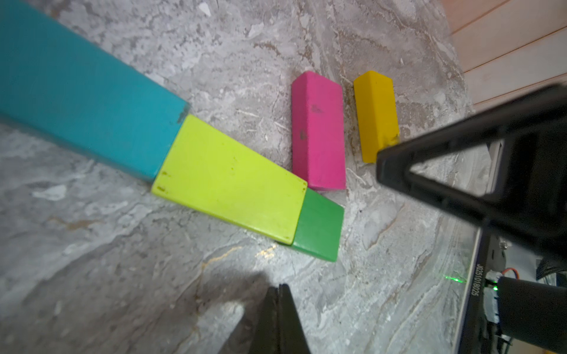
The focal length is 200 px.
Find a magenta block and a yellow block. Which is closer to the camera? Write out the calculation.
Magenta block: pixel (317, 124), depth ≈ 10.6 cm
Yellow block: pixel (215, 177), depth ≈ 7.4 cm
Depths: 7.4 < 10.6
Closer: yellow block
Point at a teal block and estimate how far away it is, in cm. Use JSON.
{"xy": [73, 95], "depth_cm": 5.5}
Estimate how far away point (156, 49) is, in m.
0.08
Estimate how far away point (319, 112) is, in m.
0.11
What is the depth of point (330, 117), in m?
0.11
